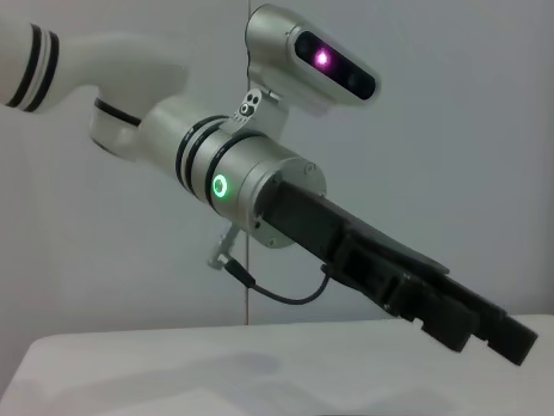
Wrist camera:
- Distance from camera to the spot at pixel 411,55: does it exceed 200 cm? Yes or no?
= No.
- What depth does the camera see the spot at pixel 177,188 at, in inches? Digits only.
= 30.3
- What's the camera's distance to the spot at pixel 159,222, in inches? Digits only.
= 30.5
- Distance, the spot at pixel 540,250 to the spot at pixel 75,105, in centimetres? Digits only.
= 55.3
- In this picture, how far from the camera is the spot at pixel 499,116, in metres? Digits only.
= 0.818
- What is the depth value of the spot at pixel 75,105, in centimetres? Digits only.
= 73.6
